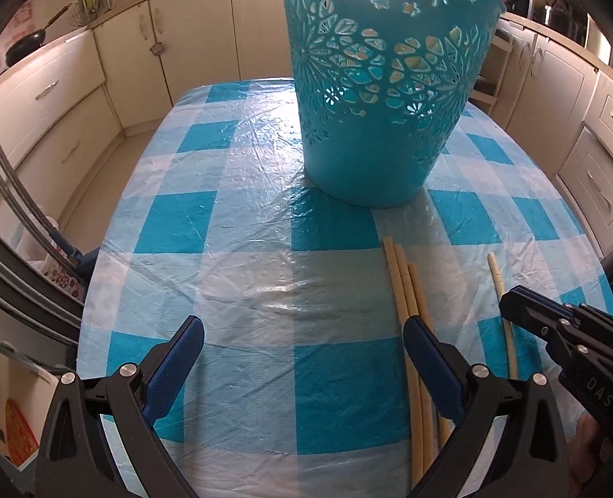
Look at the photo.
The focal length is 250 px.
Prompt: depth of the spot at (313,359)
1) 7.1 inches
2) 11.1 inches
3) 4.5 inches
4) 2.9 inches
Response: 3) 4.5 inches

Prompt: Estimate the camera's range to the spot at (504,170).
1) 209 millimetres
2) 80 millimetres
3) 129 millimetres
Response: 1) 209 millimetres

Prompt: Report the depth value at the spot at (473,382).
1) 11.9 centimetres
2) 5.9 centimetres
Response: 2) 5.9 centimetres

